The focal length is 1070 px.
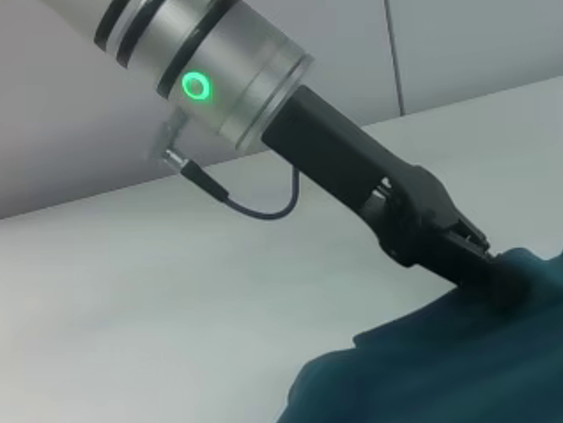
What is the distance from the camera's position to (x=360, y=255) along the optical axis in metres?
0.65

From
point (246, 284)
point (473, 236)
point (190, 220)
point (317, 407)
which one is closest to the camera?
point (317, 407)

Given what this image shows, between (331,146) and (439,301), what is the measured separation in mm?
104

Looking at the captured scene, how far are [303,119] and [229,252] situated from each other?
193 millimetres

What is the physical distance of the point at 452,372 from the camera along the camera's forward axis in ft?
1.63

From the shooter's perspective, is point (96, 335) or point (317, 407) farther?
point (96, 335)

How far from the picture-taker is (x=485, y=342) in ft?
1.70

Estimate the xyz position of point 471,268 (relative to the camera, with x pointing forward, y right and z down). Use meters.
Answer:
(0.542, 0.097, 0.029)

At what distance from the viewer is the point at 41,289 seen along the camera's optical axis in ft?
2.29

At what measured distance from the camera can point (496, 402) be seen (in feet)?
1.53

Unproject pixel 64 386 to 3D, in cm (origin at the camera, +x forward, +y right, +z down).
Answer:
(57.5, -11.4, 9.3)

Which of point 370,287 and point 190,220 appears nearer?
point 370,287

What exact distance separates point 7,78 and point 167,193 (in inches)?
5.45

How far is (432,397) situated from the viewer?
1.574ft

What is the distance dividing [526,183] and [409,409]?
271mm

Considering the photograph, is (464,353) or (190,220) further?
(190,220)

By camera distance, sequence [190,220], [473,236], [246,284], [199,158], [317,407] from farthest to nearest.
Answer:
[199,158] > [190,220] > [246,284] > [473,236] > [317,407]

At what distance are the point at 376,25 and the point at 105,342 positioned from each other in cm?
36.5

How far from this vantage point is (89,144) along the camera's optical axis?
837 mm

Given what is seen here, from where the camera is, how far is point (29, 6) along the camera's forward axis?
78.7 centimetres

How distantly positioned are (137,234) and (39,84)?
0.481 ft

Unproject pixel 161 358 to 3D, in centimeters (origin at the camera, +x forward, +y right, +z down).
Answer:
(58.2, -6.4, 7.9)

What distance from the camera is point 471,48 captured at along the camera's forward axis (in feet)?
2.87
